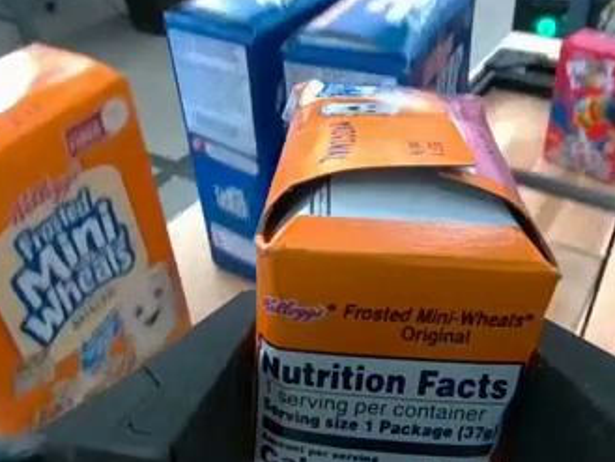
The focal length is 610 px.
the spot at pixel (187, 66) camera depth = 216mm
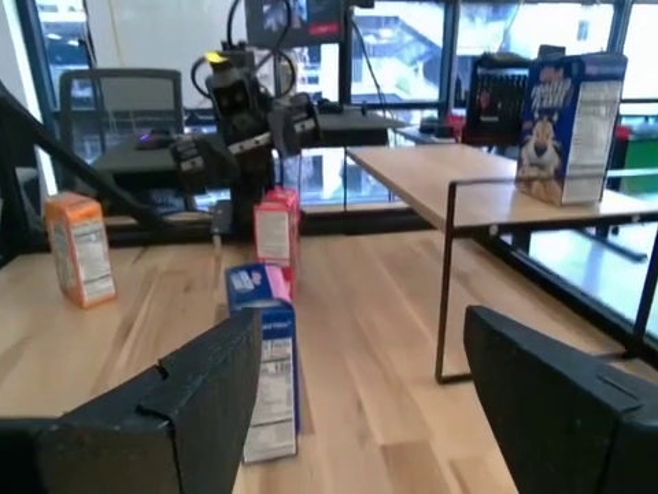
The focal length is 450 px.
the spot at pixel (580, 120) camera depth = 359mm
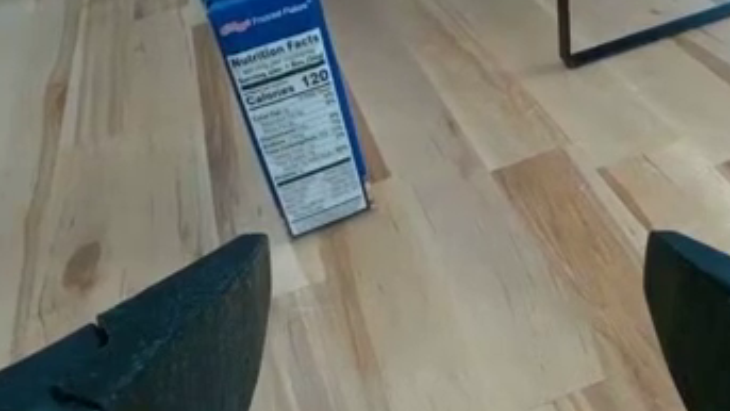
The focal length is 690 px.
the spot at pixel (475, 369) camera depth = 257mm
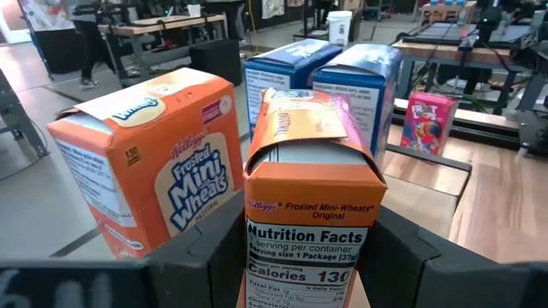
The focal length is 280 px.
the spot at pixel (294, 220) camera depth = 77mm
